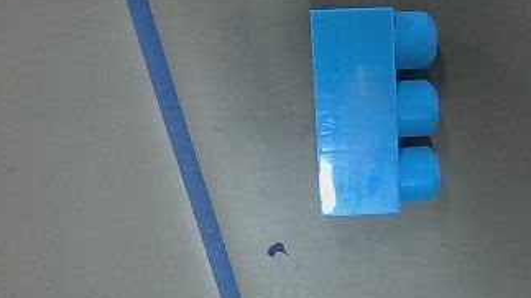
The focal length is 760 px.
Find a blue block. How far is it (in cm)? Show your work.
Position in the image: (364, 107)
Opposite edges: (373, 9), (381, 213)
Apparent span = sqrt((381 - 373)^2 + (213 - 9)^2) = 204 px
True span ≈ 9.2 cm
Distance = focal length * true span / apparent span = 760 * 9.2 / 204 = 34.3 cm
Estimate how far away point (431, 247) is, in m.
0.388
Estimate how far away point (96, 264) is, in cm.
38.0
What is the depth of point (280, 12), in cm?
36.4
